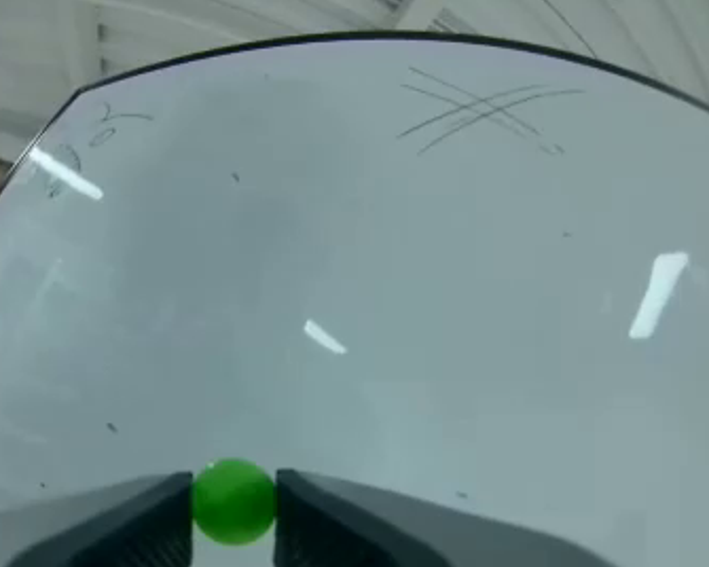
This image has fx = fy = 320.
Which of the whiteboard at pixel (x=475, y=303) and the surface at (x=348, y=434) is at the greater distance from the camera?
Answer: The whiteboard at pixel (x=475, y=303) is the more distant one.
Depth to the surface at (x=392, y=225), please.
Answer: The camera is 212 mm from the surface at (x=392, y=225).
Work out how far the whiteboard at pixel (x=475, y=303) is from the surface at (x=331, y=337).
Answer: Best guess: 83 mm.
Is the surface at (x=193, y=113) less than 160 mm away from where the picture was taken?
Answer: no
